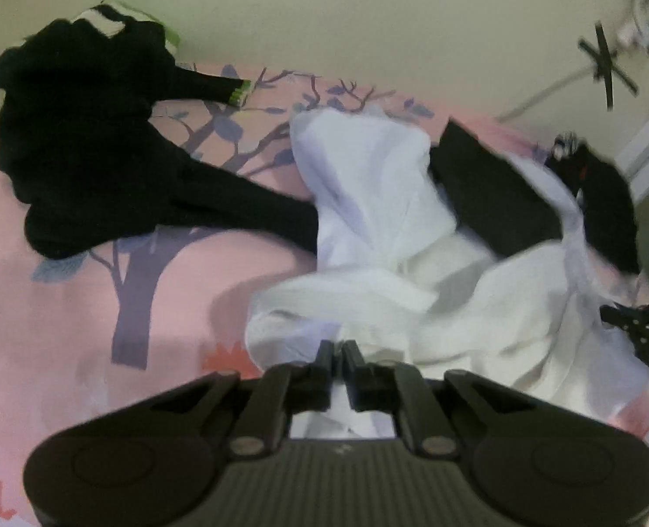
distance camera the surface at <217, 305>
7.2 inches

If I'm looking through this camera, how far away is the surface at <348, 164>?
8.7 inches

Depth estimate for the surface at <220, 19>, please.
12.0 inches

What's the depth to the surface at <309, 70>?
15.2 inches

Which one is closer up, the surface at <321, 182> or the surface at <372, 75>?
The surface at <321, 182>

How far off is the surface at <124, 401> from whoever took this picture?
5.3 inches

